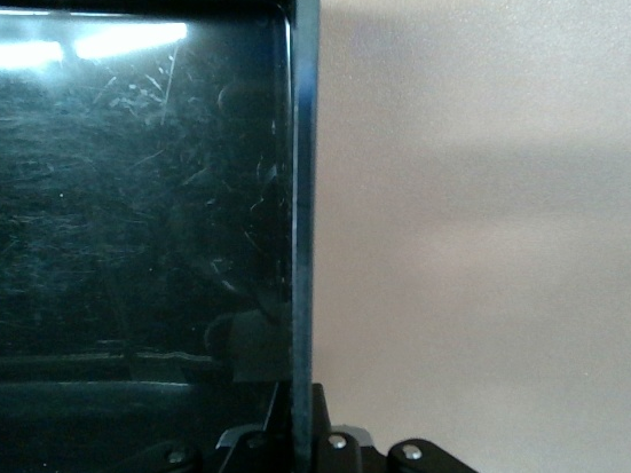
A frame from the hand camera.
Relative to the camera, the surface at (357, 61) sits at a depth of 6.6 in.
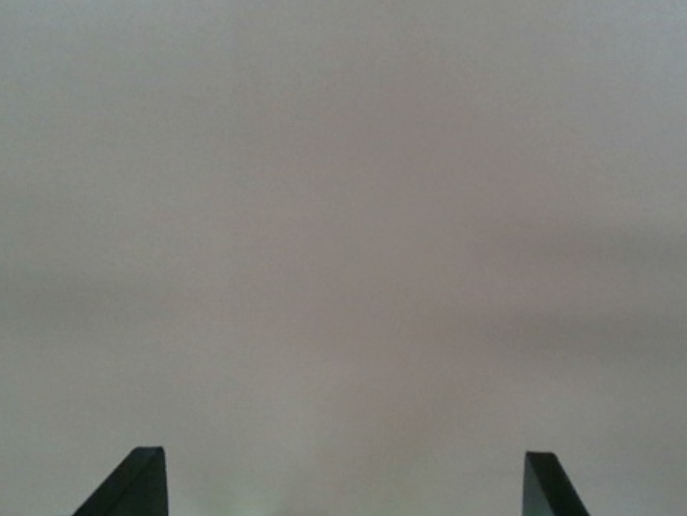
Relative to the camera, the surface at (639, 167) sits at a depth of 21.5 in.
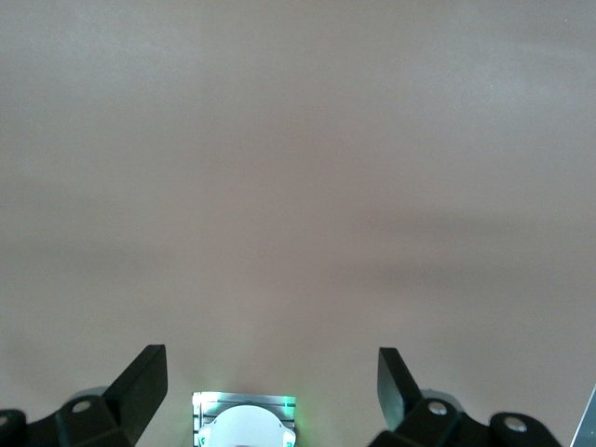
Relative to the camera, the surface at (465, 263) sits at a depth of 23.9 in.
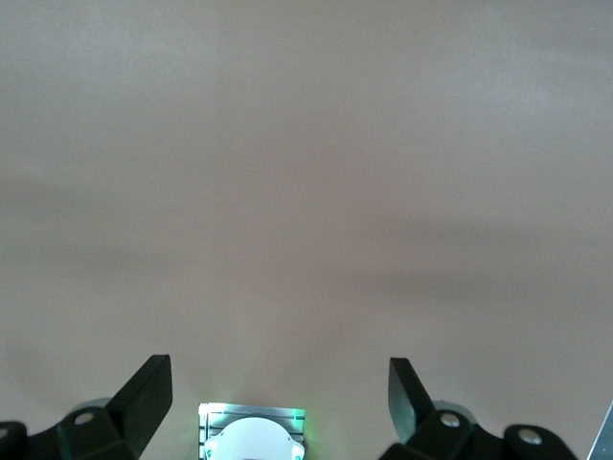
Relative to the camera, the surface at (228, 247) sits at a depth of 23.0 in.
